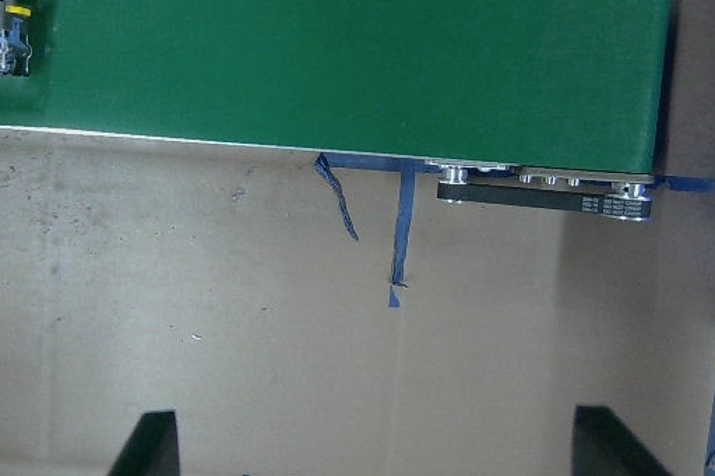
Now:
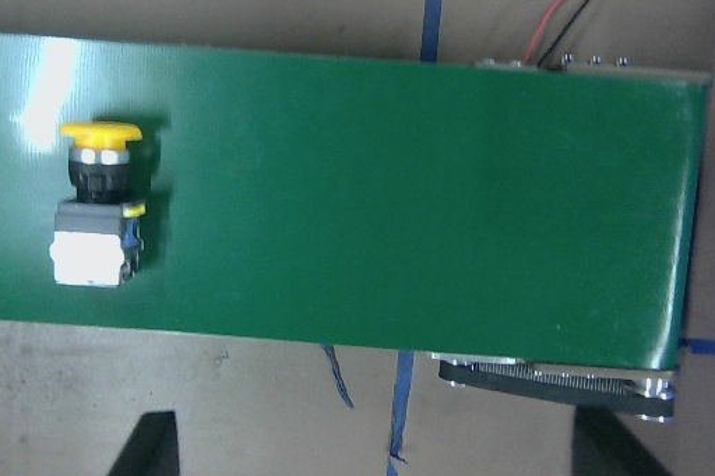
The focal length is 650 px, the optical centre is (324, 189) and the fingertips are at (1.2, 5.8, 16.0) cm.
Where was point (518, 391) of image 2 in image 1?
[509, 201]
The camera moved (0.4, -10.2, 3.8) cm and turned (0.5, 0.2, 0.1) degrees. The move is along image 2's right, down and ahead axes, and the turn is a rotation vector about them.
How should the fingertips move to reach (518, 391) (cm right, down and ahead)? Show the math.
In image 1: (509, 201)
Lens distortion: small
Corrected for the turn = (509, 201) rotated by (-0.5, -0.2, -0.1) degrees = (507, 206)
Disparity in y = 206 - 391 = -185 px
Pixels from centre = 206 - 189 = 17 px
Depth = (focal length * move down - pixels from centre * move ahead) / disparity = (650 * (-10.2) - 17 * 3.8) / (-185) = (-6630 - 64.6) / (-185) = -6694.6 / (-185) = 36.2 cm
Right of the camera = (x - centre x) * depth / focal length = (518 - 324) * 36.2 / 650 = 10.8 cm
Down from the camera = (y - centre y) * depth / focal length = (391 - 189) * 36.2 / 650 = 11.2 cm
From the fingertips = (right, down, depth) - fingertips = (10.8, 11.2, 36.2) - (1.2, 5.8, 16.0) = (9.6, 5.4, 20.2) cm
Between the fingers? no
